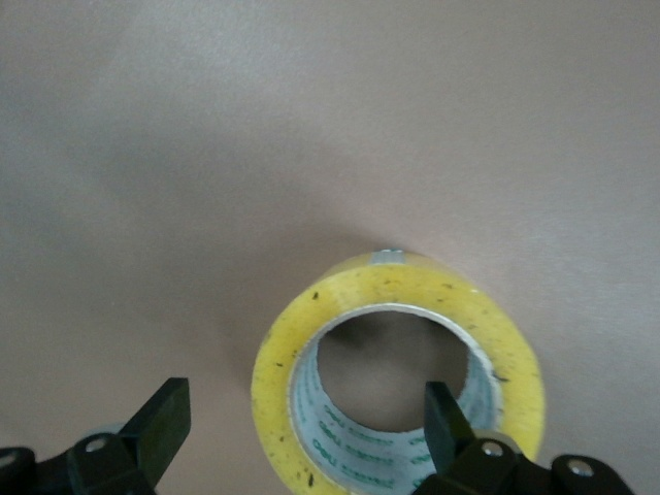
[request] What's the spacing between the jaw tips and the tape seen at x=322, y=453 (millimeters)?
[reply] 20 millimeters.
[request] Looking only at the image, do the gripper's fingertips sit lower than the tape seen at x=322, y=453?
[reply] No.
